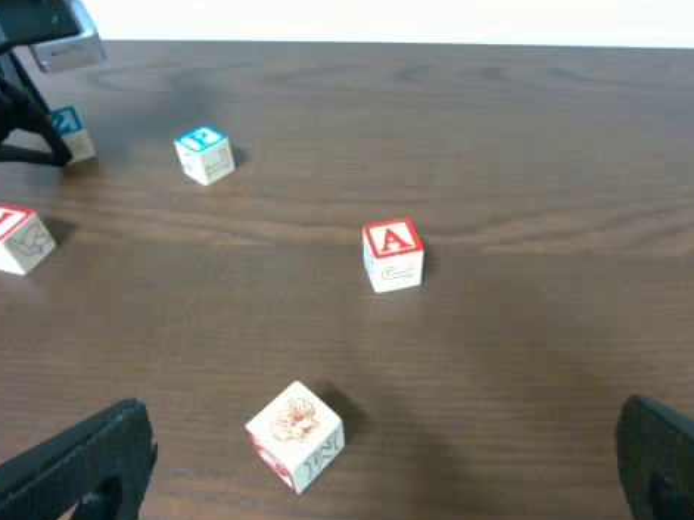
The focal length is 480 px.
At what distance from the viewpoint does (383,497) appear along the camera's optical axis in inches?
8.33

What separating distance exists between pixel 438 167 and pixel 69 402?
29.2cm

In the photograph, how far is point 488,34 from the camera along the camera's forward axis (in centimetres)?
54.9

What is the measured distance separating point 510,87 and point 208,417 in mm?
414

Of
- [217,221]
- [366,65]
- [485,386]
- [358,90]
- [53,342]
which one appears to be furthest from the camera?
[366,65]

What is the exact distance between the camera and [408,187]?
0.365 m

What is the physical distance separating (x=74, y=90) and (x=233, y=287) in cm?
34.3

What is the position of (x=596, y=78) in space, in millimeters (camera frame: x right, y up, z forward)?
(259, 189, 479)

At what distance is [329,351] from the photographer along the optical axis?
0.874 feet

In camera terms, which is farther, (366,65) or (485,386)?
(366,65)

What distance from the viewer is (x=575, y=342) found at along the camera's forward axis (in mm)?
261

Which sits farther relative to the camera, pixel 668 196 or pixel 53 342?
pixel 668 196

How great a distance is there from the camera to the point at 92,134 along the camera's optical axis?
437 millimetres

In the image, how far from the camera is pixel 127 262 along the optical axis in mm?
323

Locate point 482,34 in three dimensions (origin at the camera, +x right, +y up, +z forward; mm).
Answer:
(160, 265, 550)

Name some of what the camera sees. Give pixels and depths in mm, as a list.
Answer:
- red flower drawing (296, 433): 204 mm

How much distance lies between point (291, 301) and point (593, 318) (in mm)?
180

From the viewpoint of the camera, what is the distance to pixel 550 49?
53.1 centimetres
